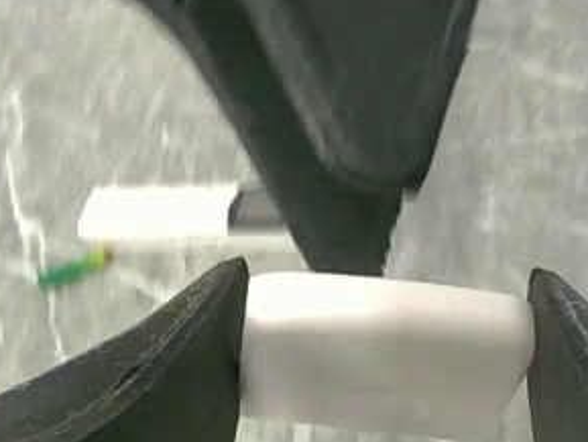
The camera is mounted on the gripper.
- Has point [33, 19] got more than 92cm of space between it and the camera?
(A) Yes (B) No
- (B) No
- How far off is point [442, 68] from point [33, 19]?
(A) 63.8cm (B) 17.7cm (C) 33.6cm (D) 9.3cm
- (A) 63.8cm
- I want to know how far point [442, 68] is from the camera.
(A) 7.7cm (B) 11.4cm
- (B) 11.4cm
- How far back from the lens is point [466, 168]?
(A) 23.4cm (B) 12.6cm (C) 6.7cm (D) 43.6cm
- (D) 43.6cm
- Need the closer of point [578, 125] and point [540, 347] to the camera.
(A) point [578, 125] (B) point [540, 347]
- (B) point [540, 347]
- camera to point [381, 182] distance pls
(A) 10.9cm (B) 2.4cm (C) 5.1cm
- (A) 10.9cm
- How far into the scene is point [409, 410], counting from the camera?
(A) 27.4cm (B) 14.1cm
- (B) 14.1cm
